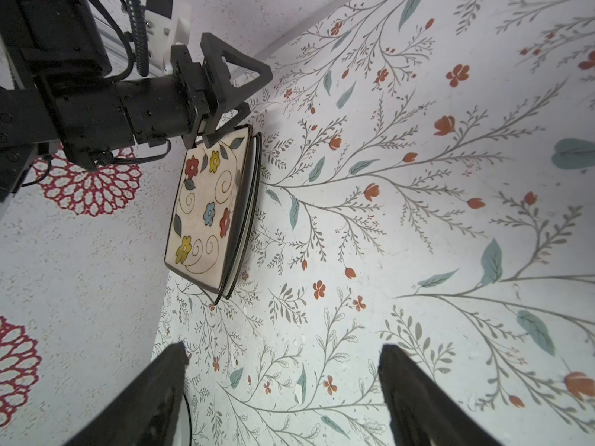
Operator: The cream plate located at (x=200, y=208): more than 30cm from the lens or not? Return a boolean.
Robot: true
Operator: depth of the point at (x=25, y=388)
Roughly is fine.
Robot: The image puts the point at (x=25, y=388) at a depth of 41cm.
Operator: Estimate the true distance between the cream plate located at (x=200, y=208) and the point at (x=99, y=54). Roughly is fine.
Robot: As the crow flies, the cream plate located at (x=200, y=208) to the point at (x=99, y=54) is 23cm.
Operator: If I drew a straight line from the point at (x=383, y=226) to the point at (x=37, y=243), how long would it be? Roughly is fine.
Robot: Between the point at (x=383, y=226) and the point at (x=37, y=243), the distance is 57cm.
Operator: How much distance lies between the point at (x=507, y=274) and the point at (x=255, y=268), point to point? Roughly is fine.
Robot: Measured point to point, the point at (x=507, y=274) and the point at (x=255, y=268) are 25cm apart.
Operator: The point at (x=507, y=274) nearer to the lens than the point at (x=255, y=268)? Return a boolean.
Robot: true
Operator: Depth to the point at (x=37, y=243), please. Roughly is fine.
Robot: The z-distance from the camera to the point at (x=37, y=243) is 42cm.
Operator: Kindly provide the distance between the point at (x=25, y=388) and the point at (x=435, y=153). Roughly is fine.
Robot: The segment joining the point at (x=25, y=388) and the point at (x=435, y=153) has a length of 70cm.
